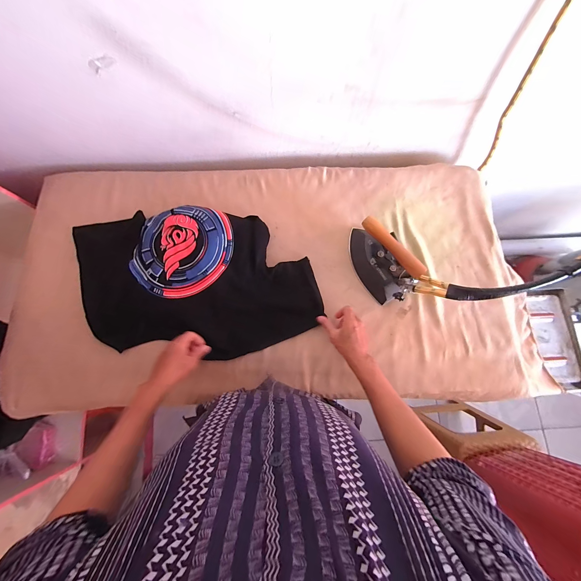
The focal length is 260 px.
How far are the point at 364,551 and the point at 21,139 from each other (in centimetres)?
124.7

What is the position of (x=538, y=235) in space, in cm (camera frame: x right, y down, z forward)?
(135.1, -29.8, 140.5)

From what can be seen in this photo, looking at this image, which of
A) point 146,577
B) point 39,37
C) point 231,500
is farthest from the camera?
point 39,37

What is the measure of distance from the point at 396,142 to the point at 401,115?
0.278ft

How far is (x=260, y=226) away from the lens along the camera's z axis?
630mm

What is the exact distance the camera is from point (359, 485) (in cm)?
22.8

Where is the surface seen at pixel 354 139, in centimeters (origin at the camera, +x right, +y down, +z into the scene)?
(17.1, -40.7, 69.4)

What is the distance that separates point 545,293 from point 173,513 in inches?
37.35

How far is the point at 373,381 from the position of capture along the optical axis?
46.0 centimetres

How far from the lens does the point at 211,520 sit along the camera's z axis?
19.9cm

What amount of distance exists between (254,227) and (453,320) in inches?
20.90

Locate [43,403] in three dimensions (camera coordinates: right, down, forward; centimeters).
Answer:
(-57.5, 26.3, 60.1)

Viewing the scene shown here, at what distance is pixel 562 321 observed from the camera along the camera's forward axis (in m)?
0.67

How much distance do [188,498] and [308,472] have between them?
0.340 feet

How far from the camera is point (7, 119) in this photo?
0.74m

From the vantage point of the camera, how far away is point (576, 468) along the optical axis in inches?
25.51

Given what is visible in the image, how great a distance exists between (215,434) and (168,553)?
10.5cm

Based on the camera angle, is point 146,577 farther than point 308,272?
No

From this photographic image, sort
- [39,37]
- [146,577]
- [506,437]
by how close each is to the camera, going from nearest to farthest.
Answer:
[146,577], [39,37], [506,437]

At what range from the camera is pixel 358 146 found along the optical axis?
71.6 centimetres

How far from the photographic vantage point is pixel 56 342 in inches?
23.90

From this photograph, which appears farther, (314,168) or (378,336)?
(314,168)

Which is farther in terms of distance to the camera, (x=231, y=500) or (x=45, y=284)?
(x=45, y=284)
